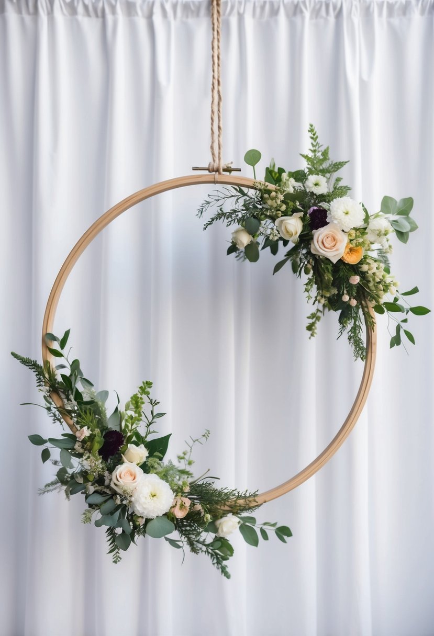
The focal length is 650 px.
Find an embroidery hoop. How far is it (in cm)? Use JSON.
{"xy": [146, 196], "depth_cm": 94.6}
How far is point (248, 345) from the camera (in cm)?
105.4
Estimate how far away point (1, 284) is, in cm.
106.9
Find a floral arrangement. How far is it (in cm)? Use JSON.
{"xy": [136, 468], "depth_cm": 86.8}
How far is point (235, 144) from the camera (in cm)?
106.7
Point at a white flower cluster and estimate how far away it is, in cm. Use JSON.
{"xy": [142, 490], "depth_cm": 85.5}
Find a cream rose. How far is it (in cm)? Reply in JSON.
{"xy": [329, 242], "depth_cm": 90.2}
